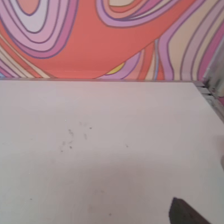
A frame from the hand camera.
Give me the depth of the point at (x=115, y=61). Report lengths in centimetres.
approximately 48.5 cm
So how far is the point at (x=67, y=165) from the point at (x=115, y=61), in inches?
approximately 11.3 in
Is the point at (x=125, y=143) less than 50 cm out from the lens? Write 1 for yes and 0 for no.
1
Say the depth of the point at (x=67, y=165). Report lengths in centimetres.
approximately 29.6 cm
